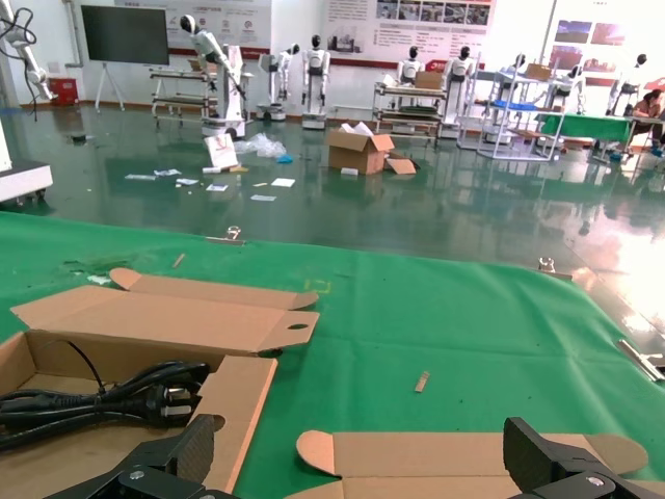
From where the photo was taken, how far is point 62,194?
3.020m

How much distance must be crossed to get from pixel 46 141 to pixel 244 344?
5085mm

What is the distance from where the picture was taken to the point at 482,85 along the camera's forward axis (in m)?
5.299

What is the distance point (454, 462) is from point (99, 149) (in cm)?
486.1

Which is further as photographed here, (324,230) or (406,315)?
(324,230)

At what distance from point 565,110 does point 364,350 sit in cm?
565.1

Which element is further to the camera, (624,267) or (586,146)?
(586,146)

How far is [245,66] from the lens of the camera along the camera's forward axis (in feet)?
18.808

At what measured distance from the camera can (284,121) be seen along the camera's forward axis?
19.822 feet

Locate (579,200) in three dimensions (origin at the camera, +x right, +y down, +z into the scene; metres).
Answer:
(2.306, -0.492, 3.807)

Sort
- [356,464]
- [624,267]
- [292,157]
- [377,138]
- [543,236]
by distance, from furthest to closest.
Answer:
[292,157]
[377,138]
[543,236]
[624,267]
[356,464]

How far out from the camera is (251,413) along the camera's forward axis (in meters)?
0.321

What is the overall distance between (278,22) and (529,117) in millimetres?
3559

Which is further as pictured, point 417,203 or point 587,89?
point 587,89

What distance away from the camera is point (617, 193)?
405.5 cm

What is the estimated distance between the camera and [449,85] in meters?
5.384

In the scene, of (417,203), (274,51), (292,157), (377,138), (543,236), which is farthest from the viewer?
(274,51)

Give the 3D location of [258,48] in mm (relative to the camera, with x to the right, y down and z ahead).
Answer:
(-1064, -2835, 5627)

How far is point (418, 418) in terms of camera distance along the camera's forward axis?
0.402 metres

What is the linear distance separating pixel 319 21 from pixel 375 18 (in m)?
0.760

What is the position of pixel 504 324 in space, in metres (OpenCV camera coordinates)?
(0.237, 0.101, 0.565)

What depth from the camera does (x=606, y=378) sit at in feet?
1.546

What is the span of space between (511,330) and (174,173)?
366.9cm
